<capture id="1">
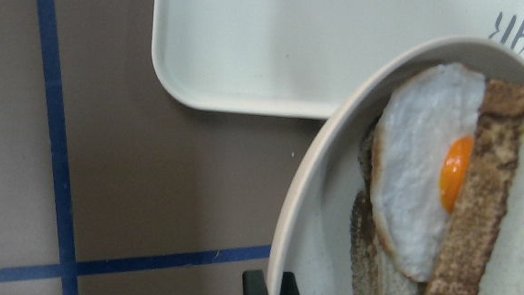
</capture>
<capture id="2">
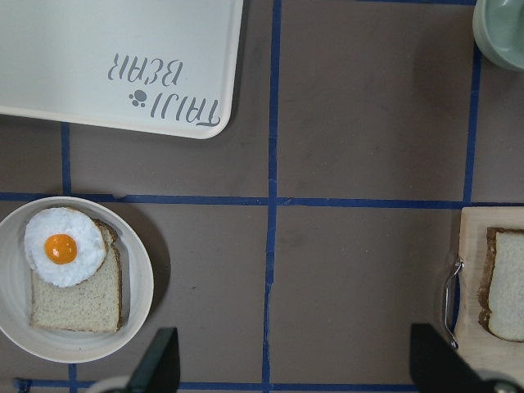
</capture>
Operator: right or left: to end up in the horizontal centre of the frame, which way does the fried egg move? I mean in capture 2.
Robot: Right.
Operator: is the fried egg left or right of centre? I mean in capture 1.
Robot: Right.
